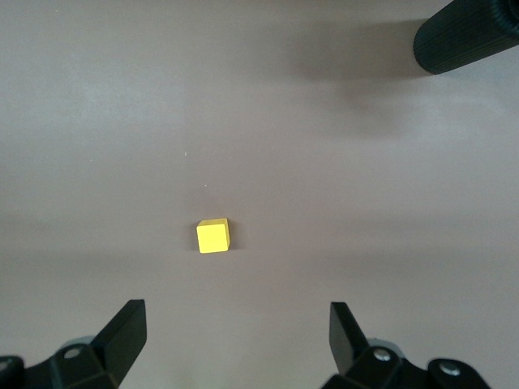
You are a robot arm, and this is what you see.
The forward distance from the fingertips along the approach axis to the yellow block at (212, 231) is 14.7 in.
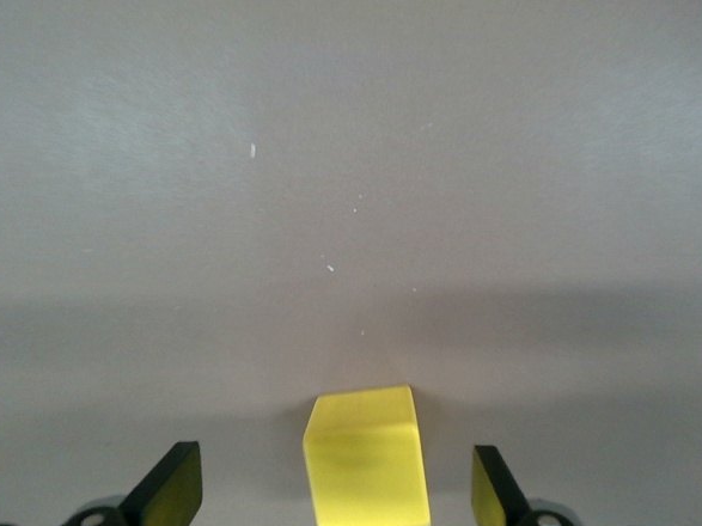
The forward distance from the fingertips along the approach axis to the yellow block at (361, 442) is 1.0 in.
